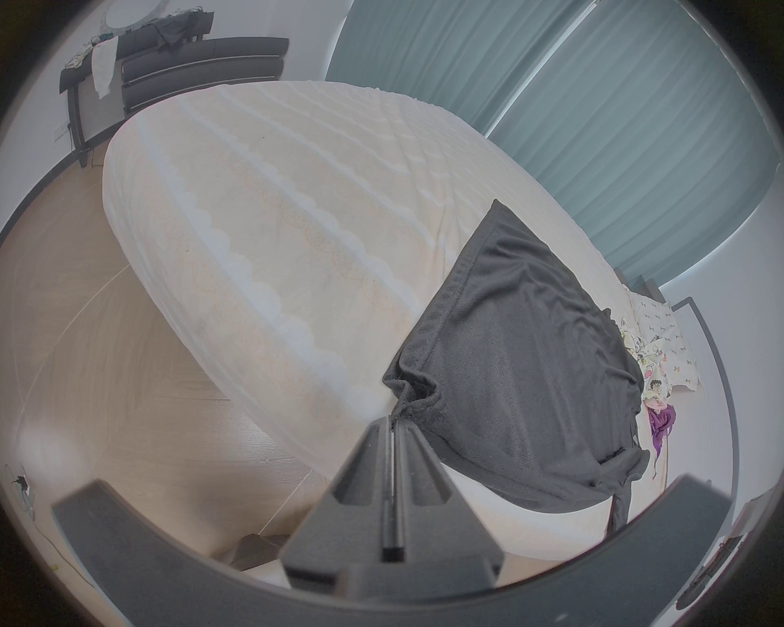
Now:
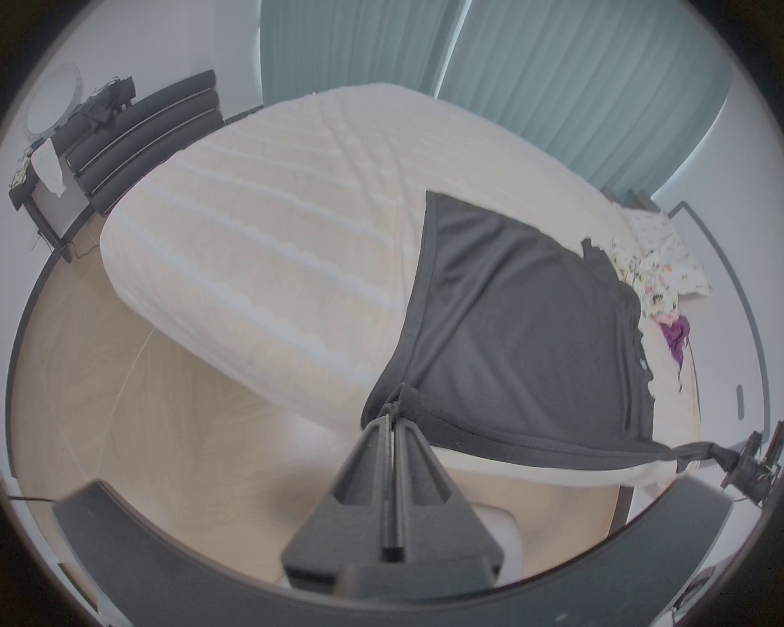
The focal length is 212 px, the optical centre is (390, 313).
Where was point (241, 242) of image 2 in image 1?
[251, 176]
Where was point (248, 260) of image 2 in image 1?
[250, 196]
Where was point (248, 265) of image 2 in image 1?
[248, 201]
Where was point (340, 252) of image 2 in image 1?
[370, 228]
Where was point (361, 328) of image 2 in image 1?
[373, 331]
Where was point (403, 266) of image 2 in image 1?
[441, 271]
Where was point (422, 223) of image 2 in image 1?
[466, 235]
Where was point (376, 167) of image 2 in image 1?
[427, 166]
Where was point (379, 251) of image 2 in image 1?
[416, 244]
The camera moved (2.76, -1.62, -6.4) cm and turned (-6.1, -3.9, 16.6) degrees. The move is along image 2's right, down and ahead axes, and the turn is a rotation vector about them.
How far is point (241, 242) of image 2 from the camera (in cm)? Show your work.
In image 1: (251, 176)
Lens distortion: too large to triangulate
Depth by eye ≈ 21.0 cm
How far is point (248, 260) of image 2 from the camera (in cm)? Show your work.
In image 1: (250, 196)
Lens distortion: too large to triangulate
Depth by eye ≈ 20.3 cm
